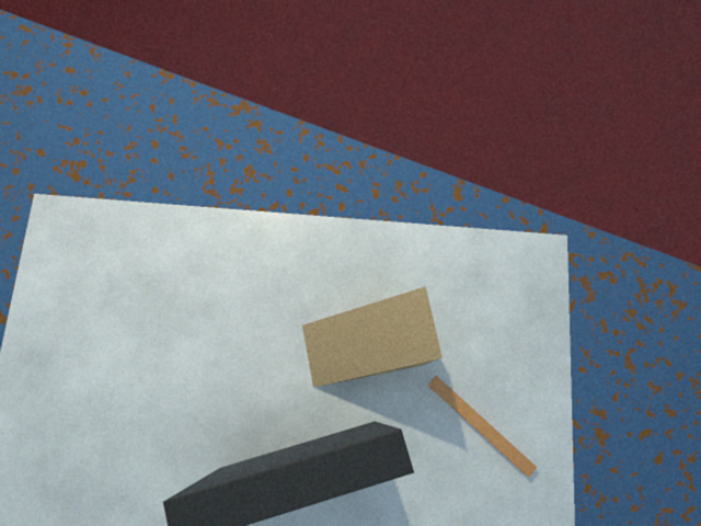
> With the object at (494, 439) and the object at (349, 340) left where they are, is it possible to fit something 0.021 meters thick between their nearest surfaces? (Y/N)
N
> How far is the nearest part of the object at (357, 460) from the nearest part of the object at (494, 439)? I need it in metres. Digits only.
0.048
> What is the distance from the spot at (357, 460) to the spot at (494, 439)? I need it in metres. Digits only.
0.183
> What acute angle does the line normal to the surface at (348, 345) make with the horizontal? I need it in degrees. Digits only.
51
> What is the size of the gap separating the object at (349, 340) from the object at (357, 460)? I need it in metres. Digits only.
0.032
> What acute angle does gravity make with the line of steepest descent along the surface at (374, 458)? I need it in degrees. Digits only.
90
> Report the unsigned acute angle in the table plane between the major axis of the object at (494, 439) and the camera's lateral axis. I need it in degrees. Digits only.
42
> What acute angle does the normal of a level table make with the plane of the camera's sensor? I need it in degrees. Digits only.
76
